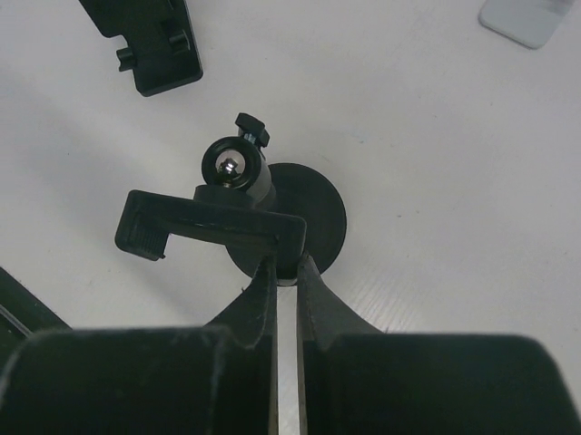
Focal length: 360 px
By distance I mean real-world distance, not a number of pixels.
range pixel (356,149) to pixel (101,150): 257 mm.
pixel (101,150) vs pixel (448,252) nearer: Pixel (448,252).
viewer distance to pixel (326,51): 351 mm.
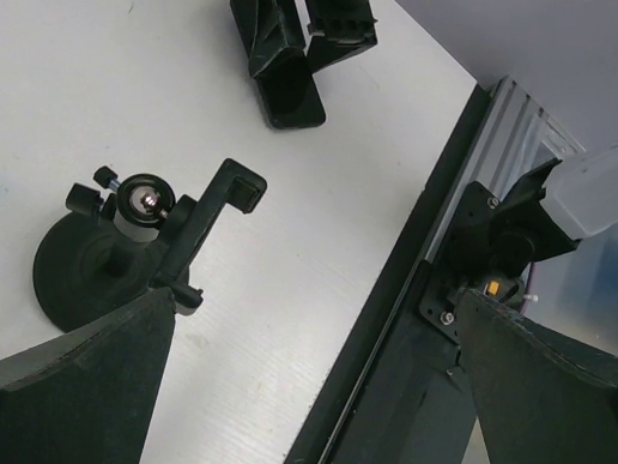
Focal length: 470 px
range pixel (129,133) to pixel (446,377): 381 mm.
pixel (129,133) vs pixel (244,90) nearer: Pixel (129,133).
viewer distance to pixel (400,387): 448 mm.
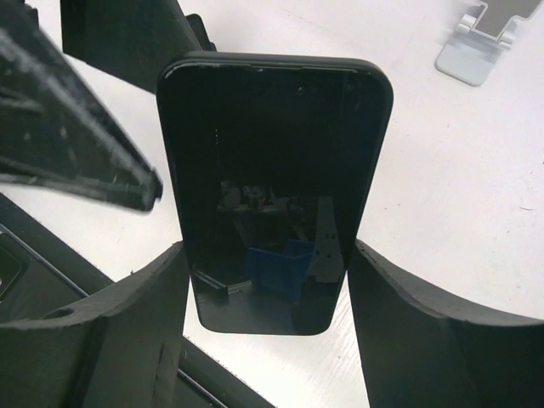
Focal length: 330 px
range pixel (223,48) to pixel (89,243): 327 mm.
pixel (223,48) vs pixel (406,152) nearer: Pixel (406,152).
viewer distance to pixel (233,390): 369 mm.
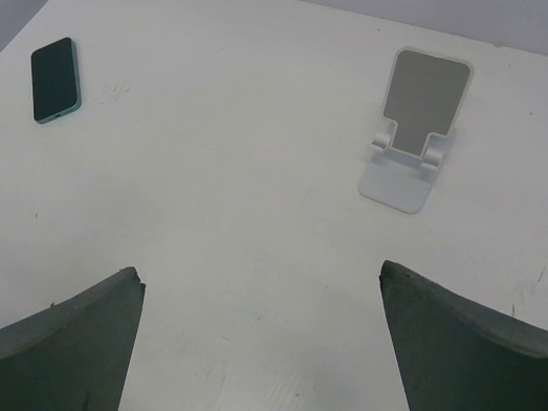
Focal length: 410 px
range pixel (324,401) to pixel (185,306): 162 mm.
pixel (184,214) vs pixel (547,344) nearer: Pixel (547,344).
viewer distance to pixel (213,161): 483 mm.
